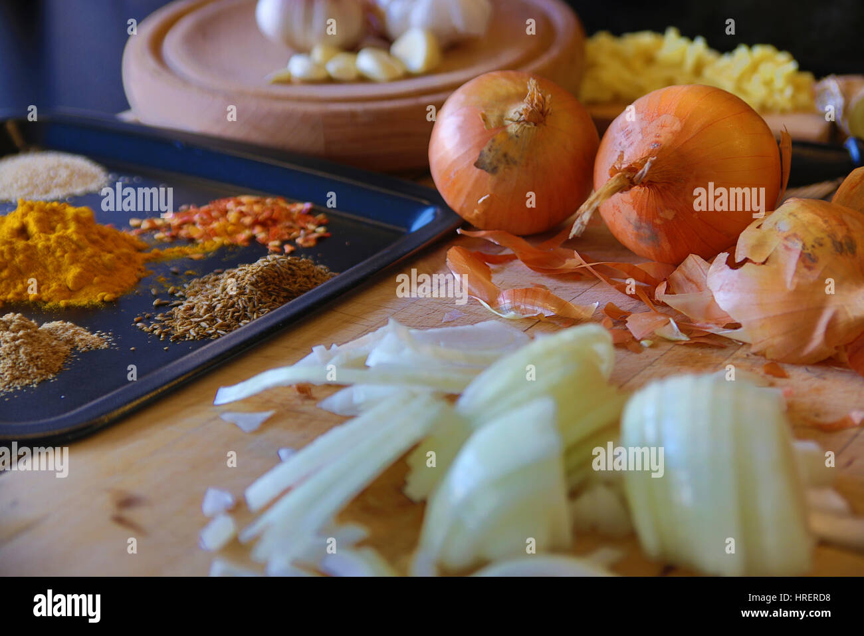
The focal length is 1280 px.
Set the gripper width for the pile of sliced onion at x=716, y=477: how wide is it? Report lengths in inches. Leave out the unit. 1.8
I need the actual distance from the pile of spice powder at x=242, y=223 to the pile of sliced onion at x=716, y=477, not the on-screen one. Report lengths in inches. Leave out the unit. 10.3
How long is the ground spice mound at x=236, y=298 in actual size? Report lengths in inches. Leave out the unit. 2.7
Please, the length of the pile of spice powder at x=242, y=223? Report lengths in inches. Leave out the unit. 3.2
